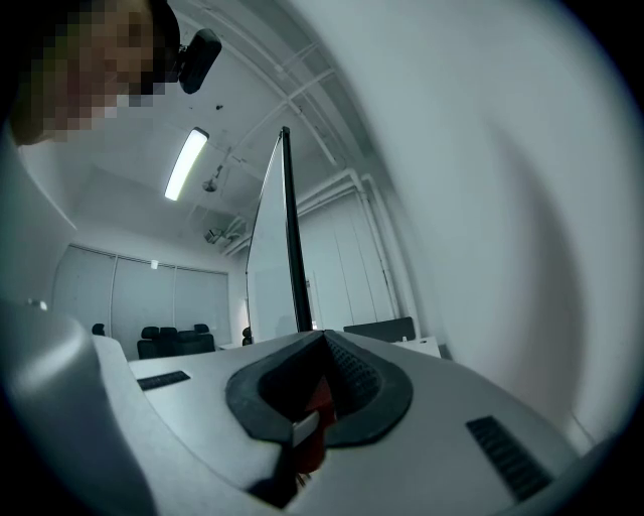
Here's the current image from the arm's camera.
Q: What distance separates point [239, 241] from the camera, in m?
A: 2.887 m
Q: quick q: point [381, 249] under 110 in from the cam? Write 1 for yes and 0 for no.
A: 1
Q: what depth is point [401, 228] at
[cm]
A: 176.9 cm
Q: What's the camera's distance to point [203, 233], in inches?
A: 120.1 in
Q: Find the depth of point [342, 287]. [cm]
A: 203.3 cm
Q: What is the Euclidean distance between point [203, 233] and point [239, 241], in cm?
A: 116.5 cm
